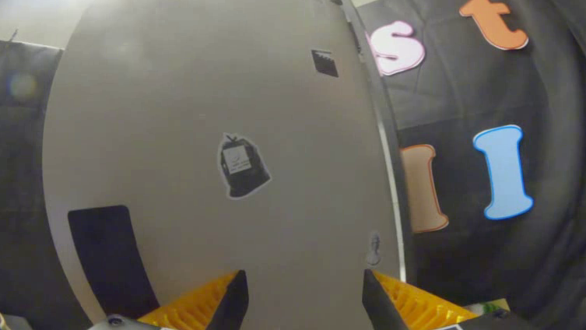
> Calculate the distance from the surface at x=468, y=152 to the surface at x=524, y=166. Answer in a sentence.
They're about 18.5 cm apart.
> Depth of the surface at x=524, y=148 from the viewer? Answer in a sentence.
It's roughly 49.5 cm from the lens.
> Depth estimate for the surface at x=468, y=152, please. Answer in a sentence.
It's roughly 60.4 cm from the lens.
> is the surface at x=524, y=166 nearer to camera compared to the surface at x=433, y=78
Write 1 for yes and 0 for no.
1
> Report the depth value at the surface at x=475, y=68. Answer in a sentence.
I'd estimate 57.0 cm.
